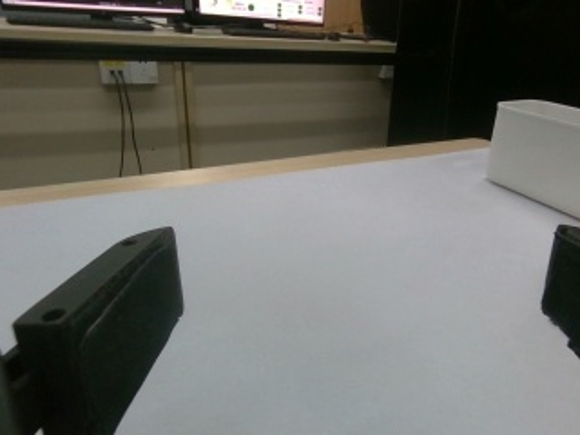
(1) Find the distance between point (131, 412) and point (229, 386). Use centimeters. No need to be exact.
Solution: Approximately 5 centimeters.
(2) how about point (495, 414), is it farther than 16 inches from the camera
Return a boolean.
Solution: False
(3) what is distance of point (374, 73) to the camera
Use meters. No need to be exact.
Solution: The camera is 1.79 meters from point (374, 73).
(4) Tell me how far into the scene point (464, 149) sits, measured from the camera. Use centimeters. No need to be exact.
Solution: About 64 centimeters from the camera.
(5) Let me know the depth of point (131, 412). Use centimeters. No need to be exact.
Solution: 19 centimeters, roughly.
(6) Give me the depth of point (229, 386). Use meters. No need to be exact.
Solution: 0.21 meters, roughly.
